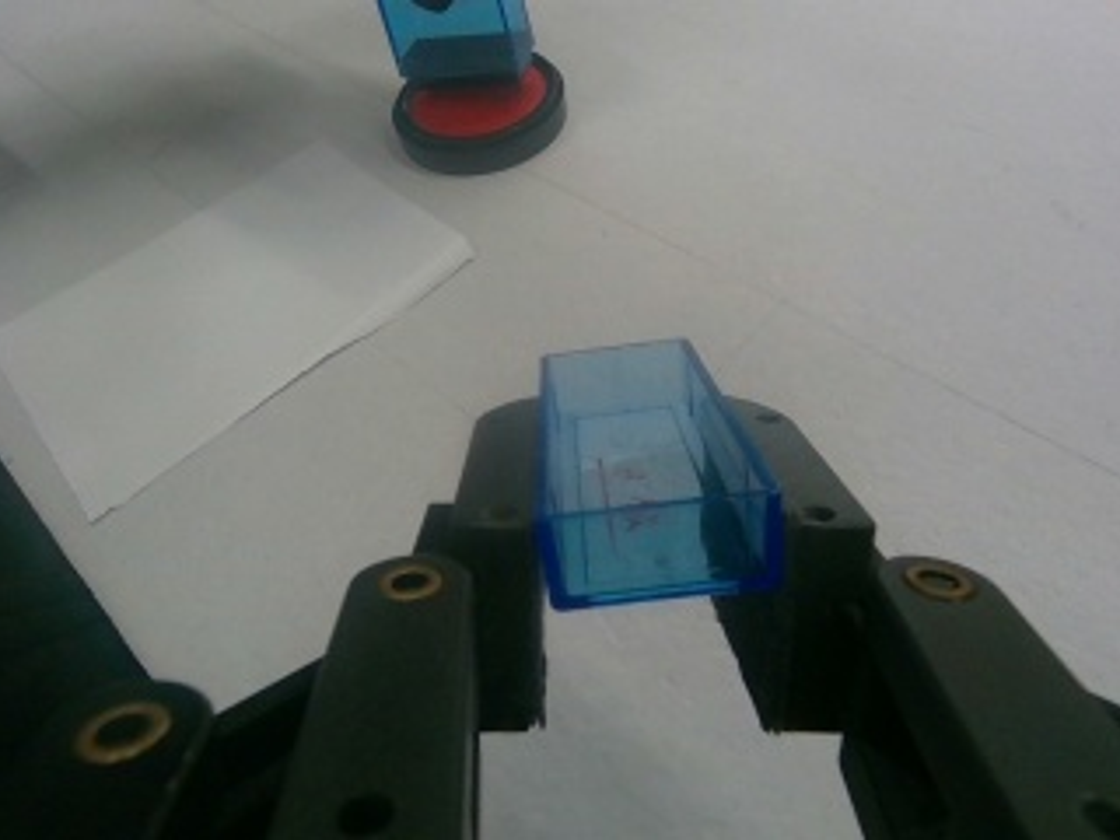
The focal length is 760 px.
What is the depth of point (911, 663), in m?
0.062
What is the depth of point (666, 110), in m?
0.299
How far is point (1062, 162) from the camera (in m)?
0.253
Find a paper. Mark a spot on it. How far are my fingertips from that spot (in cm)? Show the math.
Where the fingertips would meet: pixel (618, 463), depth ≈ 11.2 cm
Paper: pixel (159, 348), depth ≈ 26.0 cm
Forward = object depth - fingertip depth = 26.0 - 11.2 = 14.8 cm
Right of the fingertips ≈ -14.6 cm
Down from the fingertips ≈ -3.1 cm
Straight-line distance = sqrt(forward^2 + right^2 + down^2) = sqrt(14.8^2 + (-14.6)^2 + (-3.1)^2) = 21.0 cm
